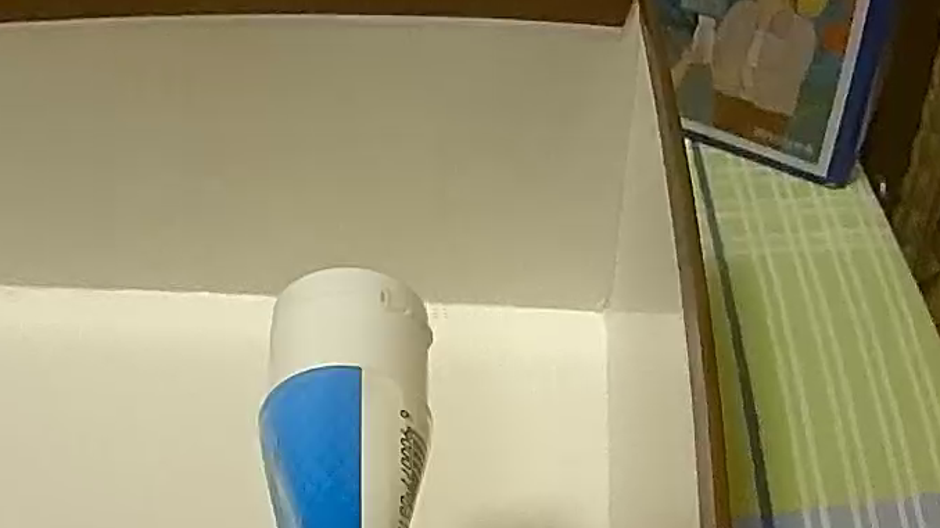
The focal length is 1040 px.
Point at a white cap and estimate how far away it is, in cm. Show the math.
Position in the image: (333, 316)
Endpoints: (272, 317), (427, 348)
Apparent span = sqrt((427 - 272)^2 + (348 - 317)^2) = 158 px
Physical span: about 2.4 cm
Distance = focal length * physical span / apparent span = 1040 * 2.4 / 158 = 15.8 cm
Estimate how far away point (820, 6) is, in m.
0.30
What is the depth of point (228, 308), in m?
0.33
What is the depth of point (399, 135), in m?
0.27
